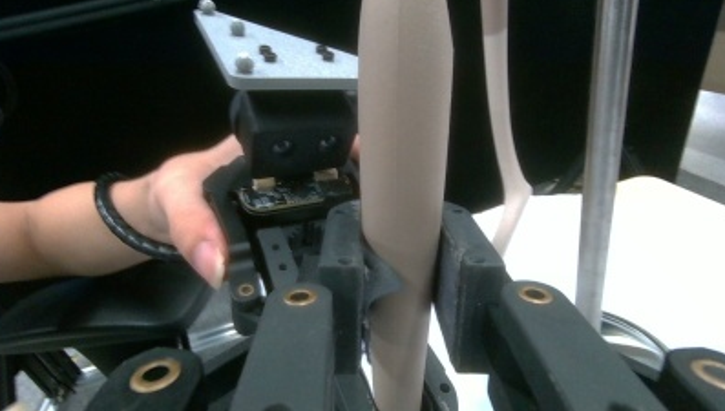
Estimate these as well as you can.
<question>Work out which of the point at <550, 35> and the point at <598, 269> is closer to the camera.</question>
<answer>The point at <598, 269></answer>
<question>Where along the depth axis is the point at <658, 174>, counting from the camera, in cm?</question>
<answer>~125.3 centimetres</answer>
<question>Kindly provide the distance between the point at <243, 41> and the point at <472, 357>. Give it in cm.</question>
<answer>~14.5 centimetres</answer>
